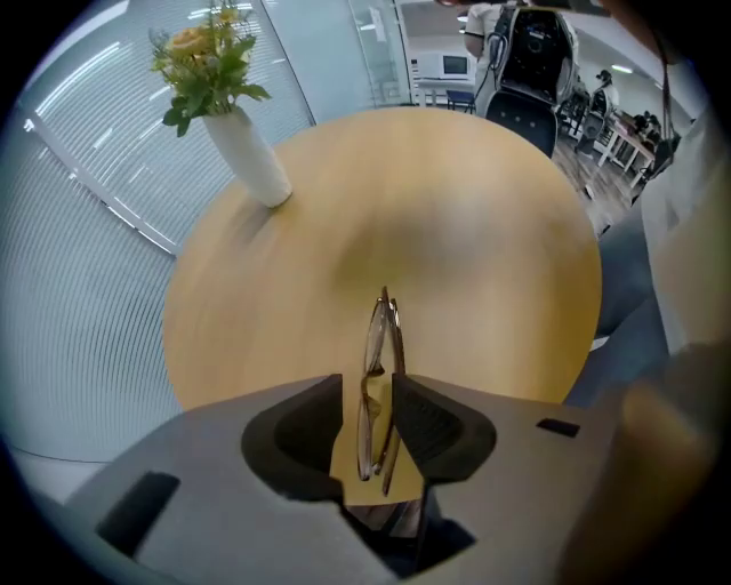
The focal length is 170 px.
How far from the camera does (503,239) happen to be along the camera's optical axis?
5.81 inches

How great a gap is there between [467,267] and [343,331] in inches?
5.13

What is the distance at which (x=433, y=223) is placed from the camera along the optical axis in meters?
0.176

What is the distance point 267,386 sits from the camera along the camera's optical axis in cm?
14.9

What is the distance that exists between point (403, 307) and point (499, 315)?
3.28 inches

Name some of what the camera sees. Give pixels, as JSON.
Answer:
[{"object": "folded glasses", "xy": [372, 339]}]

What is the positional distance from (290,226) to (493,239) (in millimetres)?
265

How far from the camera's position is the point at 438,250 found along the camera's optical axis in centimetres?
16.2

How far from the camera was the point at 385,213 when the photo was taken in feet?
0.656

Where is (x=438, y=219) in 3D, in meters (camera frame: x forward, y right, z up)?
(0.177, 0.081, 0.080)

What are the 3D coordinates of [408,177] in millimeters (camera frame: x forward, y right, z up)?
(219, 62, 165)

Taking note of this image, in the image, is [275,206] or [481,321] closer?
[481,321]

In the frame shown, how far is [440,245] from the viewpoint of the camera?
16.4cm

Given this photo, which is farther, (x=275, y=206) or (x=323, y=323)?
(x=275, y=206)

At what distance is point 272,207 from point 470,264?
33.4cm

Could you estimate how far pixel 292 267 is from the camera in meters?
0.202

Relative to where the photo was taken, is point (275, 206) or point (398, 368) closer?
point (398, 368)

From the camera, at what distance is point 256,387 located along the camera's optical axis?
0.494ft
